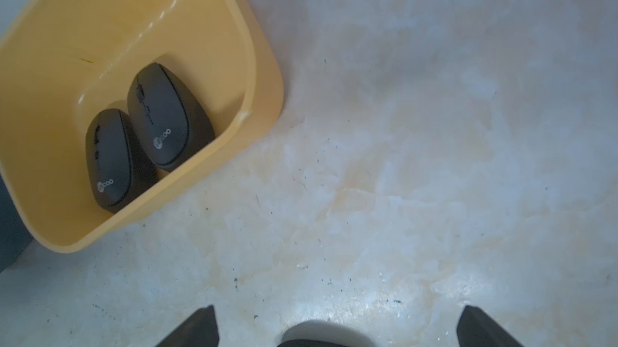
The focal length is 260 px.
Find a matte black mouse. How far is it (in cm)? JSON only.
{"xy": [171, 123], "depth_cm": 20.2}
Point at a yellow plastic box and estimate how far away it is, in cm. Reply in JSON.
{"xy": [138, 0], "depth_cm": 21.2}
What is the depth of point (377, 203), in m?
0.201
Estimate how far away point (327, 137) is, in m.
0.206
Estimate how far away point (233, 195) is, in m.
0.231
